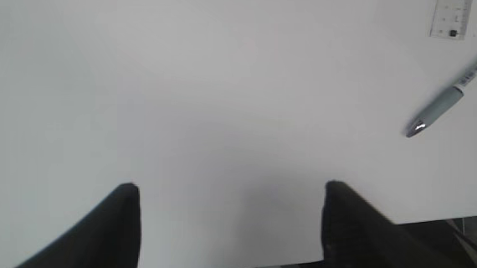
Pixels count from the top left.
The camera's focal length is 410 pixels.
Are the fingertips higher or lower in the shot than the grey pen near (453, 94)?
In the shot, the fingertips appear lower than the grey pen near (453, 94).
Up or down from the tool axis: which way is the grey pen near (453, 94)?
You'd move down.
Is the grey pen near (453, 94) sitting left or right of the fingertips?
Hmm, right.
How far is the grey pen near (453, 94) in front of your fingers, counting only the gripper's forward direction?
Something like 8.5 inches.
